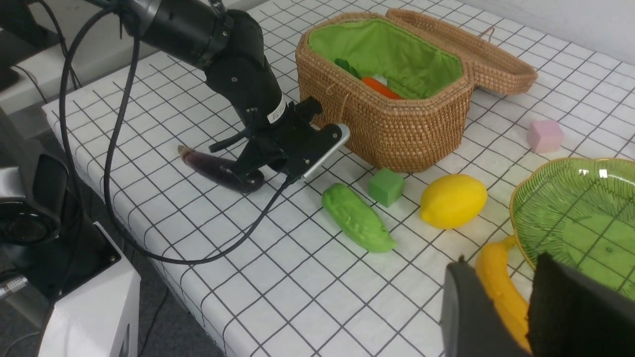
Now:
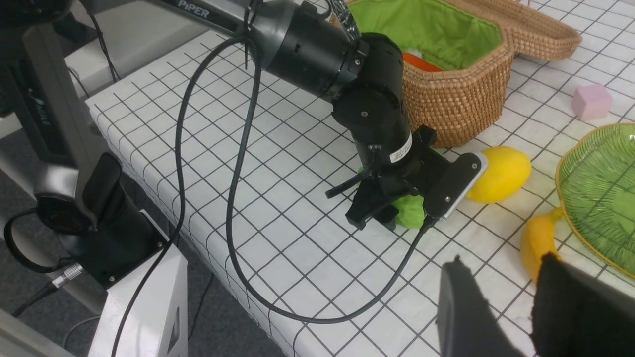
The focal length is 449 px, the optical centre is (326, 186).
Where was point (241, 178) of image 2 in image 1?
[202, 194]
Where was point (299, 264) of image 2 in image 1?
[258, 283]
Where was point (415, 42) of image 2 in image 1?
[381, 69]
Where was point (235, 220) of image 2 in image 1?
[194, 236]
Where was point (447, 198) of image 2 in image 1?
moved
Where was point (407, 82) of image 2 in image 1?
[372, 107]
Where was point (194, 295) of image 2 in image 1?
[146, 312]
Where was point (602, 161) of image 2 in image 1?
[554, 193]
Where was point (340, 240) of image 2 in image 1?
[300, 260]
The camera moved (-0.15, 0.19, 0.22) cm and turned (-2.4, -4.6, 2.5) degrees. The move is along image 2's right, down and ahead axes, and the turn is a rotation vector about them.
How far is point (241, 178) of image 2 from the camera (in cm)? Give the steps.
Same point in image 1: (202, 194)
Lens distortion: small
Without the rotation = (202, 194) rotated by (2.4, 4.6, -2.5) degrees = (240, 180)
Disparity in y = 180 - 178 = 2 px, too small to triangulate
Depth ~ 68.6 cm
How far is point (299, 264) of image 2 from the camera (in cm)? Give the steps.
Same point in image 1: (258, 283)
Lens distortion: small
Without the rotation = (258, 283) rotated by (2.4, 4.6, -2.5) degrees = (299, 265)
Disparity in y = 265 - 264 = 1 px, too small to triangulate
Depth ~ 56.9 cm
